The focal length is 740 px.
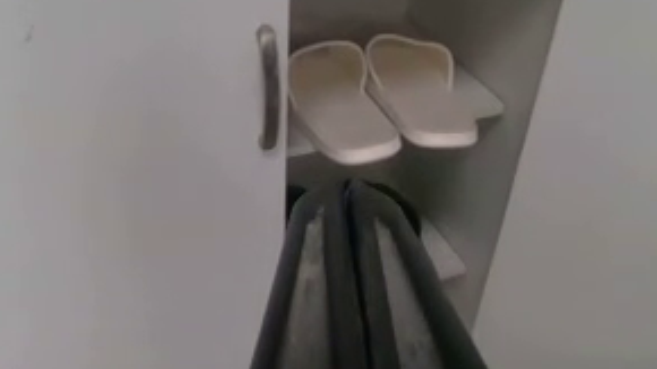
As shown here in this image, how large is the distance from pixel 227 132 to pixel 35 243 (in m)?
0.147

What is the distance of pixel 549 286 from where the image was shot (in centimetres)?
71.5

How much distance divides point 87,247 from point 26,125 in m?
0.105

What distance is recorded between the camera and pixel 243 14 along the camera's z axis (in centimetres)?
45.3

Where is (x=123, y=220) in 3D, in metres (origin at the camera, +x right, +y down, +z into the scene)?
(-0.141, 0.025, 0.500)

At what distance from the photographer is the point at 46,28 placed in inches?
16.02

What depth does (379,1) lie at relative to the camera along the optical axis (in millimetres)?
815

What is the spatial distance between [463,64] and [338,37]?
14.4 centimetres

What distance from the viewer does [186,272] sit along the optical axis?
55.2 cm

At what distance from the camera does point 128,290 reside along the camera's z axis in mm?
537

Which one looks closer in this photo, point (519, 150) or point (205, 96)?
point (205, 96)

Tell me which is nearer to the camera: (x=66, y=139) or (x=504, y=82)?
(x=66, y=139)

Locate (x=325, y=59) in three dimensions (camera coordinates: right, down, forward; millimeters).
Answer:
(-5, -108, 664)

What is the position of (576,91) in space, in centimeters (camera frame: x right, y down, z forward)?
(19.3, -7.2, 60.3)

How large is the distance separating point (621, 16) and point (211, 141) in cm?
31.1

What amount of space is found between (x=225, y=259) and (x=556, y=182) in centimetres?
29.4

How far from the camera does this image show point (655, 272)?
668 mm

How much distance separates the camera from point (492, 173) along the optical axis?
2.366 feet

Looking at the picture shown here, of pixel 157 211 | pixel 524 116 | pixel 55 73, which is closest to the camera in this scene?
pixel 55 73

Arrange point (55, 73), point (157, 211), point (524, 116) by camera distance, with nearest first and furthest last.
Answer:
point (55, 73), point (157, 211), point (524, 116)

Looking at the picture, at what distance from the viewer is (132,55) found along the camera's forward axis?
0.437 m

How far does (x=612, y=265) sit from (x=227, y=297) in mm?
348

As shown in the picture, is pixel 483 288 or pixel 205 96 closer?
pixel 205 96
